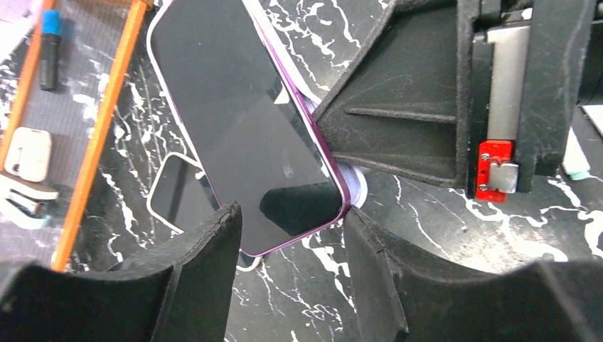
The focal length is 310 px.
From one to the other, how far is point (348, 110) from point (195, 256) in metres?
0.083

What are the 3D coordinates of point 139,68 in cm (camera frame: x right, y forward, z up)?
(-20.0, 38.8, 13.5)

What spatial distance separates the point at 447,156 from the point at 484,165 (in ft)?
0.076

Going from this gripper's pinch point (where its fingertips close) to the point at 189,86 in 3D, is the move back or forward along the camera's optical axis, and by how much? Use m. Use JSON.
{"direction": "forward", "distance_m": 0.020}

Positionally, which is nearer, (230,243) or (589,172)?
(230,243)

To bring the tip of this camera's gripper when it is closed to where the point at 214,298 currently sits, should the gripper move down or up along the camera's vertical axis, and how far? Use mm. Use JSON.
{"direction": "down", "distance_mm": 23}

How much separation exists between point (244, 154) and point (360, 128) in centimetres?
6.1

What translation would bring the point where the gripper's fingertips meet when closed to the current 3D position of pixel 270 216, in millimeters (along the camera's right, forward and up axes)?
(-10, 5, -4)

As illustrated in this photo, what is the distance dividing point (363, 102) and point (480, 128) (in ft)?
0.159

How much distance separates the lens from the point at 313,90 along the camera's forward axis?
30.6 cm

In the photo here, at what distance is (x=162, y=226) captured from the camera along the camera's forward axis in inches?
13.92

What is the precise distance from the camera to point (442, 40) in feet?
0.321

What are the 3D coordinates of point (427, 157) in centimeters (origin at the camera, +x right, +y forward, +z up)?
(5.0, 11.6, 0.6)

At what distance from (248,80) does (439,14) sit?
0.283ft

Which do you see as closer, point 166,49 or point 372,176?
point 166,49

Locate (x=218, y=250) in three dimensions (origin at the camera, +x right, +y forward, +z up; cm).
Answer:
(-2.6, 10.4, -2.6)

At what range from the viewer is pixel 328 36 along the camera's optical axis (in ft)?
1.004

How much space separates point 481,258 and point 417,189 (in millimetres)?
74

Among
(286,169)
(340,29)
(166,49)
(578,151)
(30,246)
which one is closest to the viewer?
(286,169)

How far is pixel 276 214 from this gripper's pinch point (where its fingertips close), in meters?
0.008

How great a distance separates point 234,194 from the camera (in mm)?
166

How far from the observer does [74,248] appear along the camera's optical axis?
15.69 inches

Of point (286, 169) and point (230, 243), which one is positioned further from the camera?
point (286, 169)

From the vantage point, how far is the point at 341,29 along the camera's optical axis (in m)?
0.302

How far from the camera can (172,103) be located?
18.0cm

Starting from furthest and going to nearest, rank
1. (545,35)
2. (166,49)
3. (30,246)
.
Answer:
(30,246)
(166,49)
(545,35)

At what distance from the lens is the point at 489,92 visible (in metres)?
0.080
